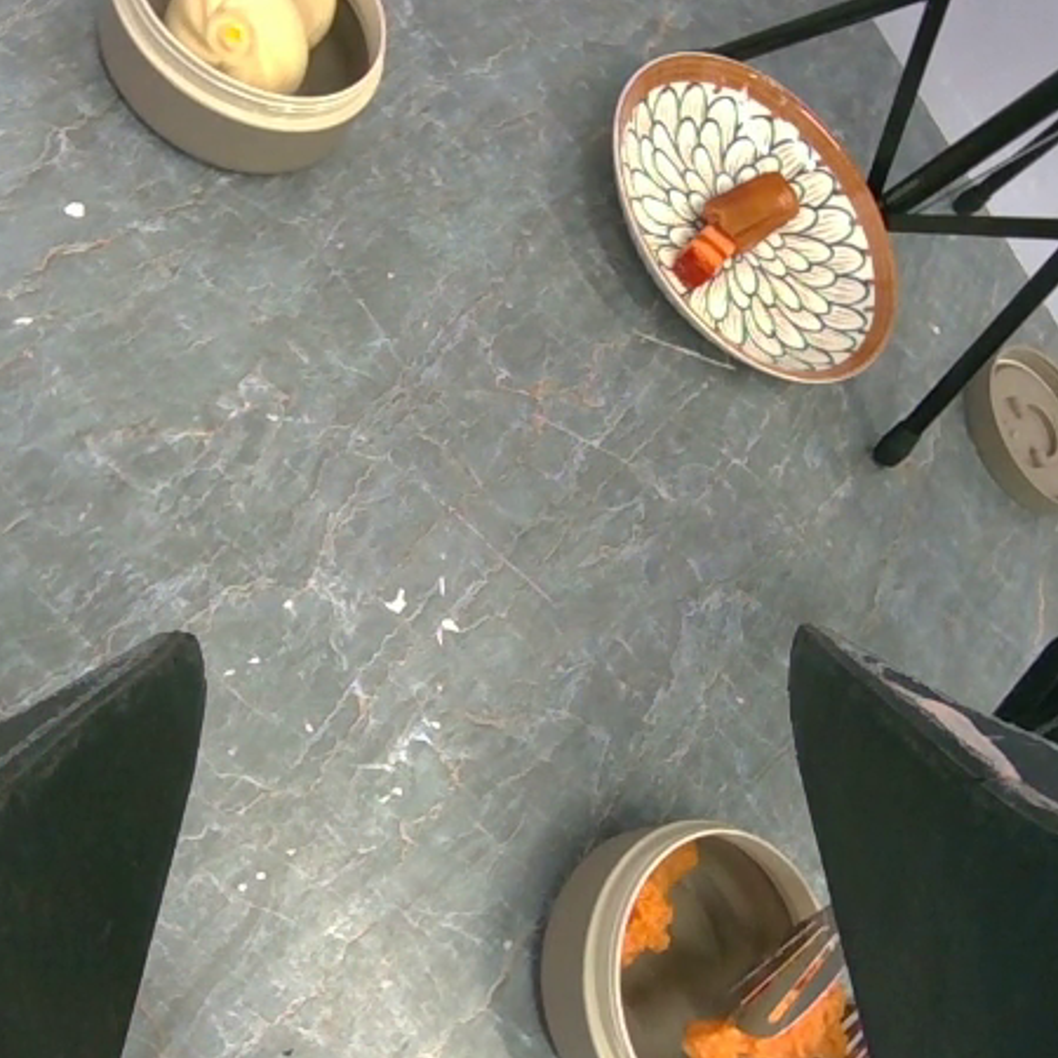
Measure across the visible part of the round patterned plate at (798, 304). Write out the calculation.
Real size ≈ 20.5 cm
Opposite edges: (633, 79), (871, 361)
Apparent size = √((871 − 633)² + (361 − 79)²) = 369 px
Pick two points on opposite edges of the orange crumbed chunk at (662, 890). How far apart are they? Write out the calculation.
Real size ≈ 4.3 cm
Opposite edges: (641, 953), (676, 851)
Apparent size = √((676 − 641)² + (953 − 851)²) = 108 px
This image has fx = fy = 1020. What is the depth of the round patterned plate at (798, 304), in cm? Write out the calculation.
Distance = focal length × real size / apparent size = 1020 × 20.5 / 369 = 56.7 cm
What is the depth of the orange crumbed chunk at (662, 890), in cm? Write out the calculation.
Distance = focal length × real size / apparent size = 1020 × 4.3 / 108 = 40.6 cm
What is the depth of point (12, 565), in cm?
35.2
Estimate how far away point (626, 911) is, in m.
0.369
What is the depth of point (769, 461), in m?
0.558
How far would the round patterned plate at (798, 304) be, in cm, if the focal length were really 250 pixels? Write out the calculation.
Distance = focal length × real size / apparent size = 250 × 20.5 / 369 = 13.9 cm
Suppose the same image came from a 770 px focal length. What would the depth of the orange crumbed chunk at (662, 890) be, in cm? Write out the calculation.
Distance = focal length × real size / apparent size = 770 × 4.3 / 108 = 30.7 cm
